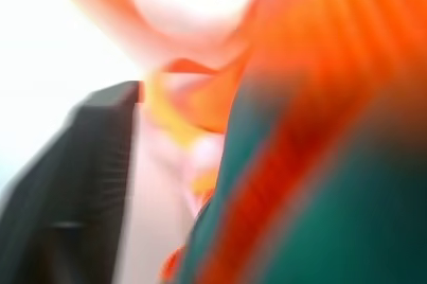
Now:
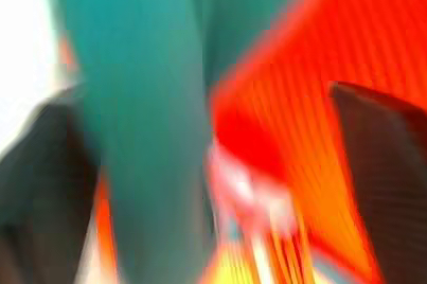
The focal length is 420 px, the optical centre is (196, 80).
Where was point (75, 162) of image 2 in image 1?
on the gripper
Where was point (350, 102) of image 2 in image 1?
on the gripper
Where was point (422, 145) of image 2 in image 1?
on the gripper
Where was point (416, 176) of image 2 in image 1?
on the gripper
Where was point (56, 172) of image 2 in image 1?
on the gripper
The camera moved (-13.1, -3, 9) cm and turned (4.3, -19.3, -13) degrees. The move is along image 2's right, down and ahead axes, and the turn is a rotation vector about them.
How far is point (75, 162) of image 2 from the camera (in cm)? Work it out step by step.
In image 1: it moves with the camera, so can't triangulate
Estimated depth ≈ 7.3 cm
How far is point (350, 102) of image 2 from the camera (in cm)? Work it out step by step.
In image 1: it moves with the camera, so can't triangulate
Estimated depth ≈ 9.3 cm
